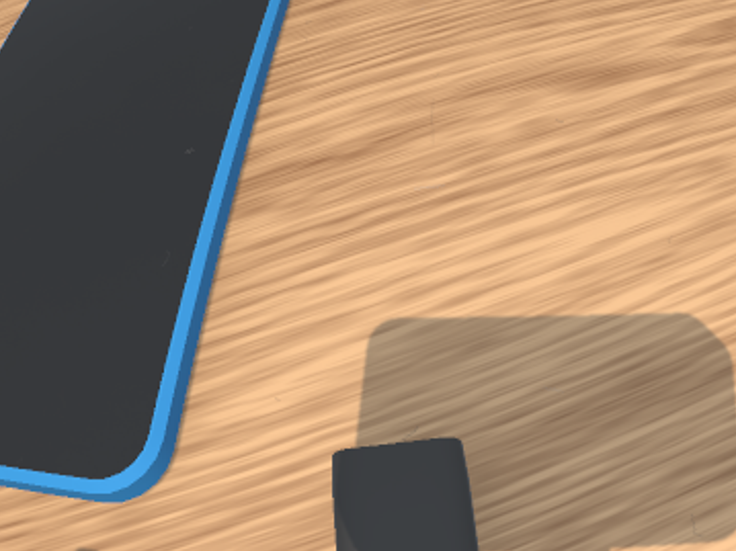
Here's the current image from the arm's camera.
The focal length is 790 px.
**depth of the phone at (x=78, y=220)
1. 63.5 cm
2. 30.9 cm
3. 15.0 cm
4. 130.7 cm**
3

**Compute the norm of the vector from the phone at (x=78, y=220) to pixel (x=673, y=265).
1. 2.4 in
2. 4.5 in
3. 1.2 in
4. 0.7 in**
2

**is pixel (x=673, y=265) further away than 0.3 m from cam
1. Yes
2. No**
2

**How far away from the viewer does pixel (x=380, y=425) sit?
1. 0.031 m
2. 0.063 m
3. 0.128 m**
3

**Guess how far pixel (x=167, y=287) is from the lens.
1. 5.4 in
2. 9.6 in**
1

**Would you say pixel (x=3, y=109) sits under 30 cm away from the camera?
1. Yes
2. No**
1

